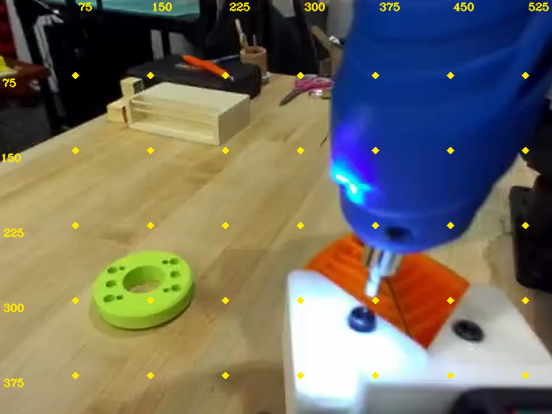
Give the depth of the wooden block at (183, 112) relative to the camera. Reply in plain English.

The wooden block at (183, 112) appears at a camera distance of 69.9 cm.

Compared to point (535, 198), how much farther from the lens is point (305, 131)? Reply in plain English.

The front-to-back separation from point (535, 198) back to point (305, 131) is 27.7 cm.

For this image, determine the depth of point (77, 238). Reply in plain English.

By my estimate, point (77, 238) is 46.6 cm from the camera.

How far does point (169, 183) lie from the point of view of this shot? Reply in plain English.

The camera's distance to point (169, 183) comes out to 57.5 cm.

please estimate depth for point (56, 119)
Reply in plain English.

The camera is separated from point (56, 119) by 232.6 cm.

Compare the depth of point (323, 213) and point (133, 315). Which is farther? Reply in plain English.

Of point (323, 213) and point (133, 315), the camera is farther from point (323, 213).

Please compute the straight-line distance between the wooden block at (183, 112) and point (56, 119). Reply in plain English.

Point (56, 119) lies at a distance from the wooden block at (183, 112) of about 197.7 cm.

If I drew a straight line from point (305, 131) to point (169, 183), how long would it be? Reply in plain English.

Taking depth into account, point (305, 131) and point (169, 183) are 27.3 cm apart.

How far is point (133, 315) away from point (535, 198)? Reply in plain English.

A string stretched from point (133, 315) to point (535, 198) would measure 42.6 cm.

